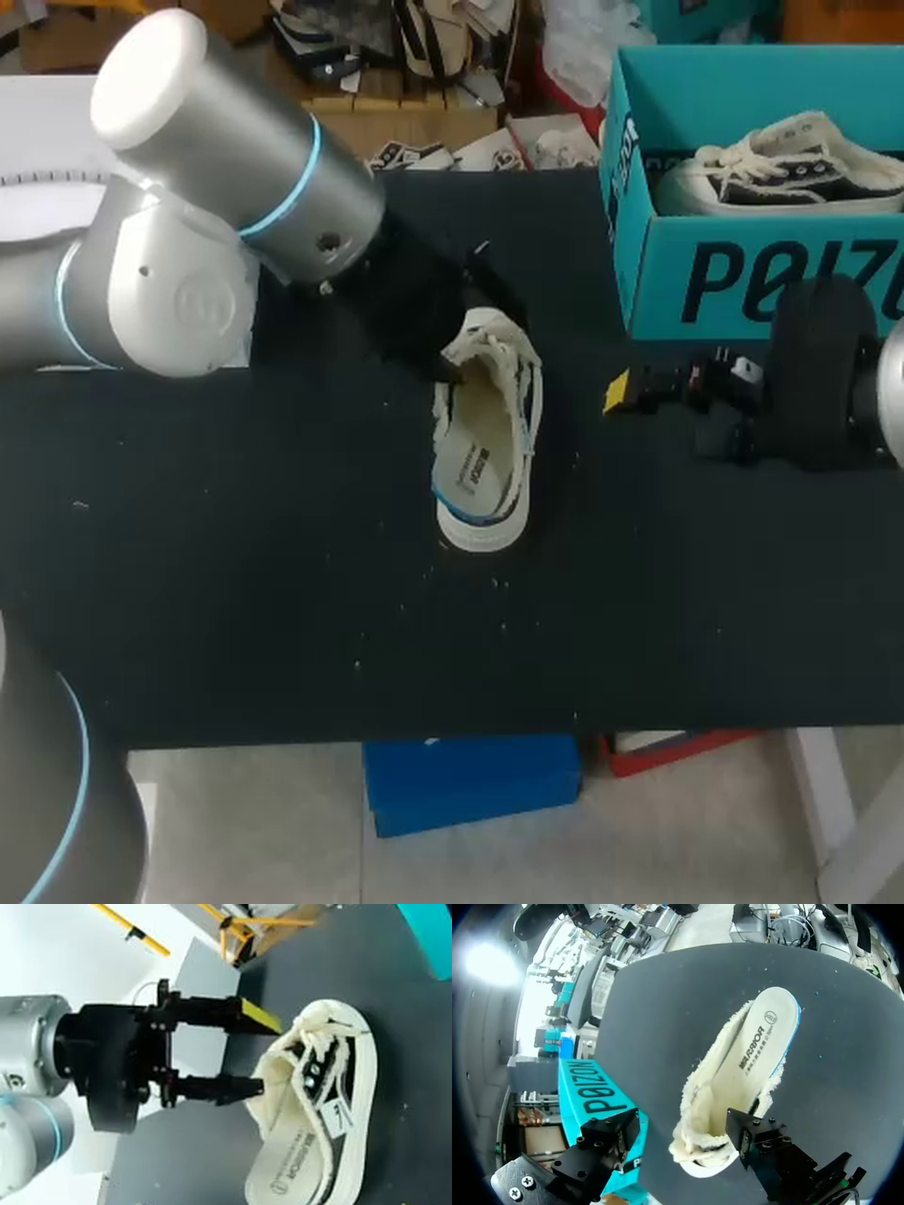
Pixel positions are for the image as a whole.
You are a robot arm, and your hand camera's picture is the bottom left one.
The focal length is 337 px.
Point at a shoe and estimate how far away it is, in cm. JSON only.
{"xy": [314, 1115], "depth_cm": 30.0}
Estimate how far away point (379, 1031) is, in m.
0.391
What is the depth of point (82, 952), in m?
1.593
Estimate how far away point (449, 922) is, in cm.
27.9
